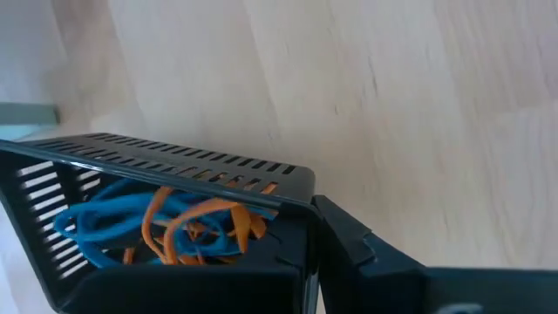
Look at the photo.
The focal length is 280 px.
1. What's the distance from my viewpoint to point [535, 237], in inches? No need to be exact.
5 in
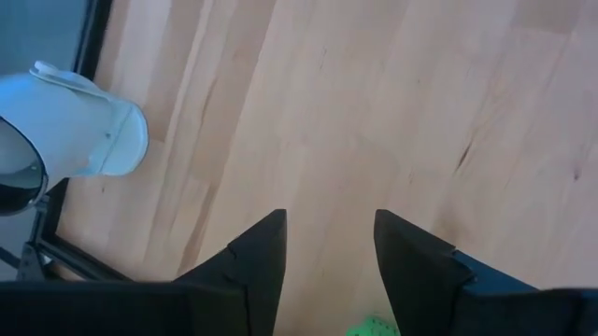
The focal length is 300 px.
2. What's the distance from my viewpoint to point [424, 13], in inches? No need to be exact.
11 in
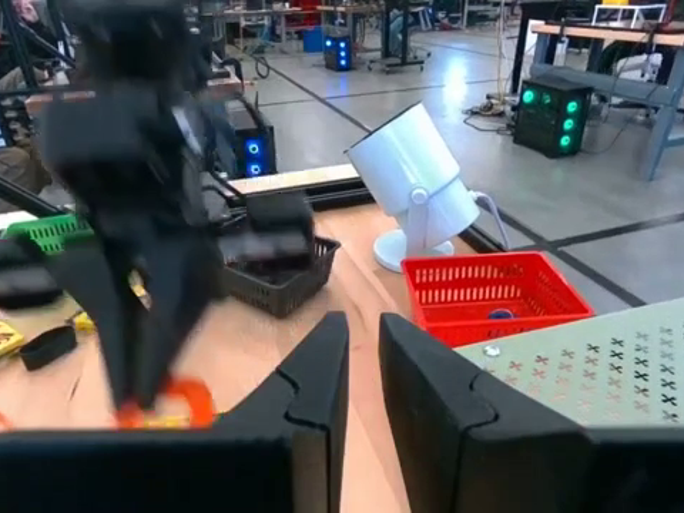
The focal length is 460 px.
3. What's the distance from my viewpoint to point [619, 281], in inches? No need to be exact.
81 in
